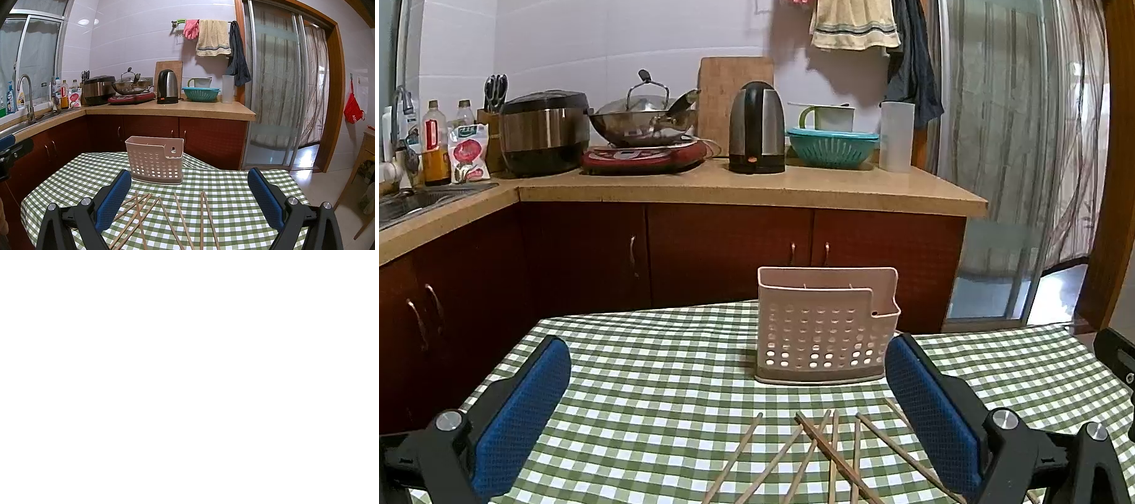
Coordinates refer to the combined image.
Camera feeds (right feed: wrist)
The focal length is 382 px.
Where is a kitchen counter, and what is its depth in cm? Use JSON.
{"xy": [748, 192], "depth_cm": 78.0}
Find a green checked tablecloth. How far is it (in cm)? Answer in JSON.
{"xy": [618, 452], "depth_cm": 35.2}
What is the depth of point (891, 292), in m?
0.478
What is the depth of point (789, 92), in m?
1.244
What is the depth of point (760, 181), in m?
0.858
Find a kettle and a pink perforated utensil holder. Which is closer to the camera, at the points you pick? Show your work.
Kettle: pixel (757, 127), depth ≈ 89.5 cm
Pink perforated utensil holder: pixel (826, 326), depth ≈ 44.2 cm
Comparison: 44.2 < 89.5
Answer: pink perforated utensil holder
